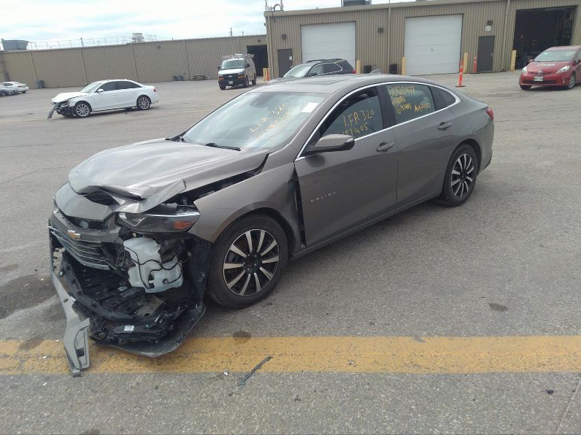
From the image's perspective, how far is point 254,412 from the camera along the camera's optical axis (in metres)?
2.49

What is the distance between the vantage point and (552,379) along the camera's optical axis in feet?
8.59

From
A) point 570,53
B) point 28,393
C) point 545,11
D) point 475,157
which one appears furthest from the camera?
point 545,11

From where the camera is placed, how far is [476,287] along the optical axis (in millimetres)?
3637

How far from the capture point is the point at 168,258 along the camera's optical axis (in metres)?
3.03

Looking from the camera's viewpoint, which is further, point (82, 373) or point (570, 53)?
point (570, 53)

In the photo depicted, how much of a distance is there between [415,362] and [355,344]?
16.0 inches

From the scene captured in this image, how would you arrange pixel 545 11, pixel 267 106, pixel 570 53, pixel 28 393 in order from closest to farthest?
1. pixel 28 393
2. pixel 267 106
3. pixel 570 53
4. pixel 545 11

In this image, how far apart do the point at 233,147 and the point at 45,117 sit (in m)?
19.6

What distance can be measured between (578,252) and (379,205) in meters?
1.87

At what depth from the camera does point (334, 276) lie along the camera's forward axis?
398 centimetres

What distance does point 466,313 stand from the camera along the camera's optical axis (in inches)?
130

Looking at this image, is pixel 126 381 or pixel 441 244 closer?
pixel 126 381

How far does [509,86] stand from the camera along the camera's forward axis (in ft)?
68.2

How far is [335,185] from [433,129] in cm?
164

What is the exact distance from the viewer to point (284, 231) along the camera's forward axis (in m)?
3.69

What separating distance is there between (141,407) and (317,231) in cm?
195

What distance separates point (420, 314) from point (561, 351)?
0.90 m

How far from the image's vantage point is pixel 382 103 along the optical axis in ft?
14.7

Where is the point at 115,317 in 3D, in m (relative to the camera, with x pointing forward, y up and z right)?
(2.97, -0.67, -1.16)

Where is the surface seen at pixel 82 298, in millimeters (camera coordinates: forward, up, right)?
(3145, -567, -1466)

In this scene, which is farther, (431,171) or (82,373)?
(431,171)

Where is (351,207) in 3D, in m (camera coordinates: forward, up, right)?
(4.09, 0.09, 0.56)
